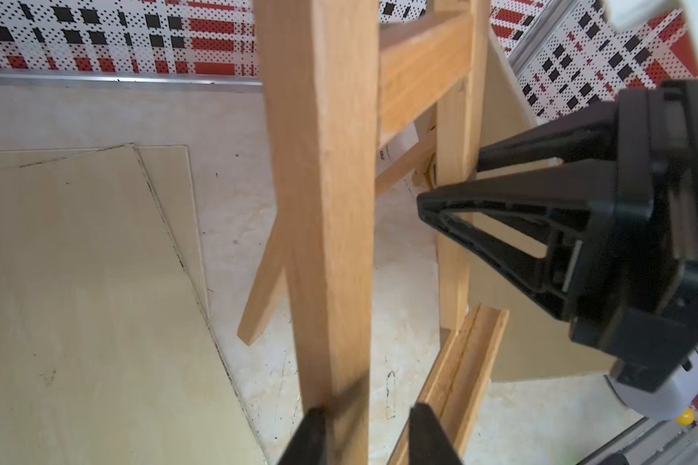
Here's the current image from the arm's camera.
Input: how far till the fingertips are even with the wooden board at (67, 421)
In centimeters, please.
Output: about 15.9 cm
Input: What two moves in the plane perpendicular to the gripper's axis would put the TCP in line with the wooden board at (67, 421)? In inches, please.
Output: left 11.8 in; down 8.7 in
